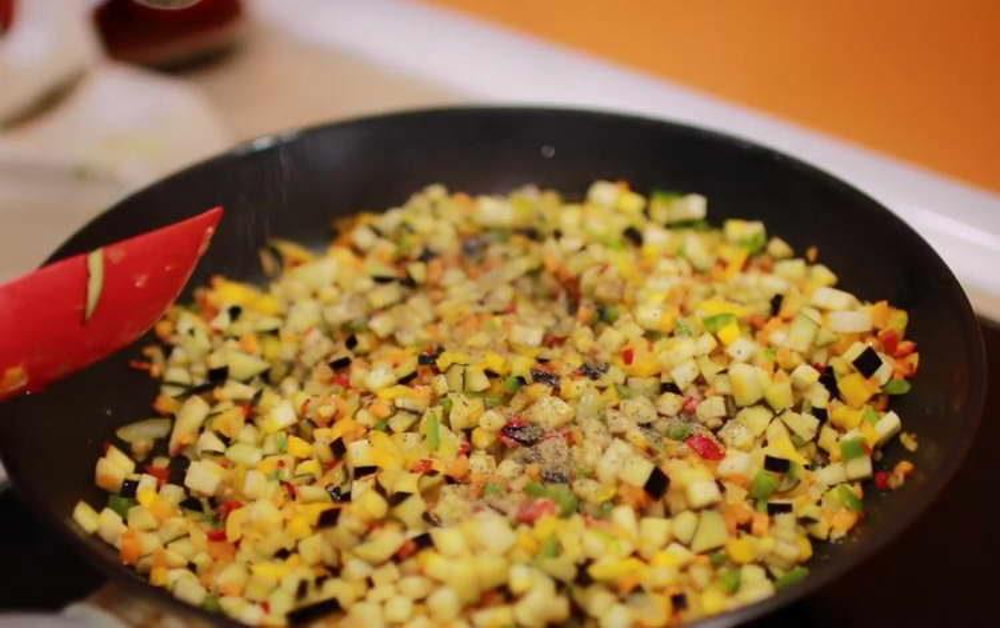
(1) what length is the diced zucchini at (188,423)
Measure in cm.
Solution: Approximately 1.7 cm.
(2) Quick one: depth of the diced zucchini at (188,423)? Measure in cm.
Solution: Maybe 45.7 cm.
